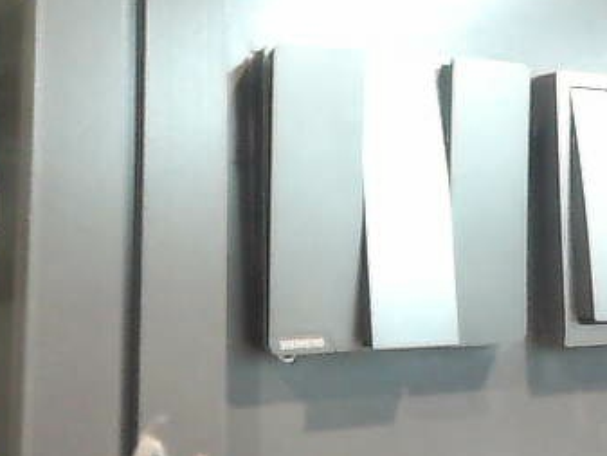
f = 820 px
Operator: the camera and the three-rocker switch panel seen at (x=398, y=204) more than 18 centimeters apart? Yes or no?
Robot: Yes
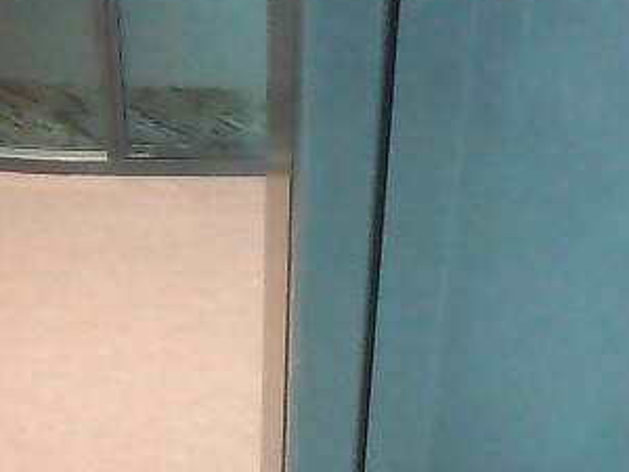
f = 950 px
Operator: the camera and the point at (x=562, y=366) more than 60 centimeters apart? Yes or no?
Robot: No
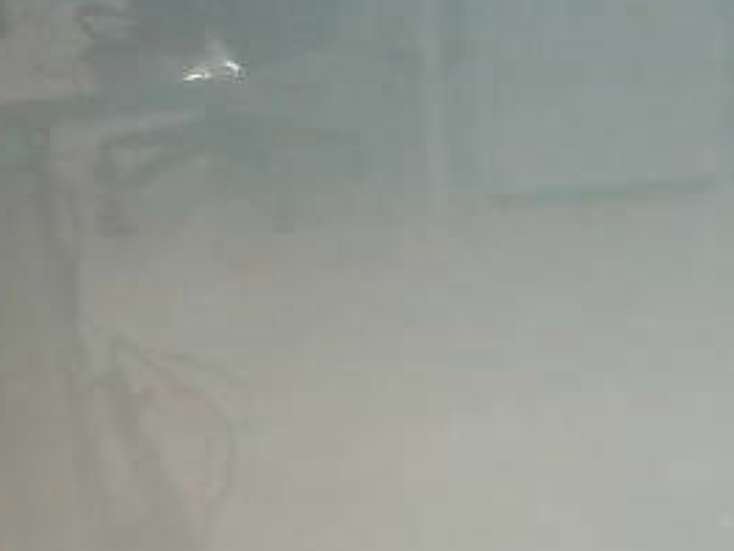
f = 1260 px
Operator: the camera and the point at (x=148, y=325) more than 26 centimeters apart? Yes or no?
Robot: Yes
